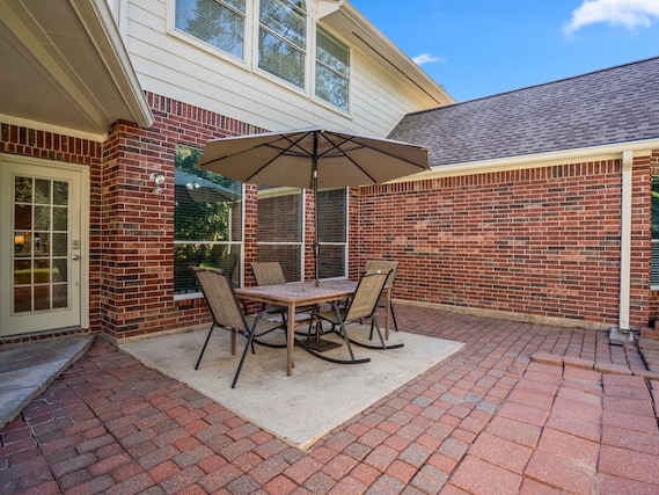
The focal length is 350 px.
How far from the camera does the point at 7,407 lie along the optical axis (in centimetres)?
231

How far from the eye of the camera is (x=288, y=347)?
3.00m

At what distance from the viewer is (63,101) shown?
125 inches

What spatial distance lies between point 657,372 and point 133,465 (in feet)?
14.0

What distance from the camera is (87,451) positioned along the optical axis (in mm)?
1968

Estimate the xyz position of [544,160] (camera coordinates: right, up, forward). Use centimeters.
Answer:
(310, 125, 510)

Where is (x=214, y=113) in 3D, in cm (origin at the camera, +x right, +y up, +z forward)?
(-158, 185, 481)

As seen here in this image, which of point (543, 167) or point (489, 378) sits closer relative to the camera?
point (489, 378)

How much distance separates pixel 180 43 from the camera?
172 inches

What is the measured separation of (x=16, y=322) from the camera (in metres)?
3.67

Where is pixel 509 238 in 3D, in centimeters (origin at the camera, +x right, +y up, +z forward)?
(280, 15, 553)

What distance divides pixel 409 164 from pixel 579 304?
129 inches

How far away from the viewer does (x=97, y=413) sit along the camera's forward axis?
7.86 feet

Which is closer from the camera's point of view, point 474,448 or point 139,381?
point 474,448

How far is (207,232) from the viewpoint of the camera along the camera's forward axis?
187 inches

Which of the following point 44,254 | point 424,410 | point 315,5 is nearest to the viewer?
point 424,410

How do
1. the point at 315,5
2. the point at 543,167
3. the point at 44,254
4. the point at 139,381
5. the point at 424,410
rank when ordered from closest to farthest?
the point at 424,410 < the point at 139,381 < the point at 44,254 < the point at 543,167 < the point at 315,5

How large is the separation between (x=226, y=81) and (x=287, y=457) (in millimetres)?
4754

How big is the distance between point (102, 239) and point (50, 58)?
208cm

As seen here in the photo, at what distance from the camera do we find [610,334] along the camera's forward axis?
4.53 meters

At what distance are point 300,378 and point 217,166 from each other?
231 cm

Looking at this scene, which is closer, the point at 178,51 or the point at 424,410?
the point at 424,410

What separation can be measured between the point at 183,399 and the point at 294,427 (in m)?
0.97
